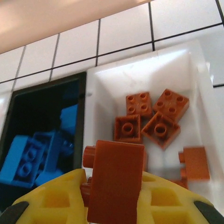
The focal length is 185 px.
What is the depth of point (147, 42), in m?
0.300
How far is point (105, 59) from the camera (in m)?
0.322
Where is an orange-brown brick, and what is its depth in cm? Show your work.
Pixel: (115, 182)
Opposite edges: (91, 181), (141, 186)
Apparent span = √((141 - 91)² + (186 - 181)²) = 50 px
Actual span ≈ 1.6 cm
Distance from the camera = focal length × actual span / apparent span = 185 × 1.6 / 50 = 5.9 cm
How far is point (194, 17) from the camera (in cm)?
28.3
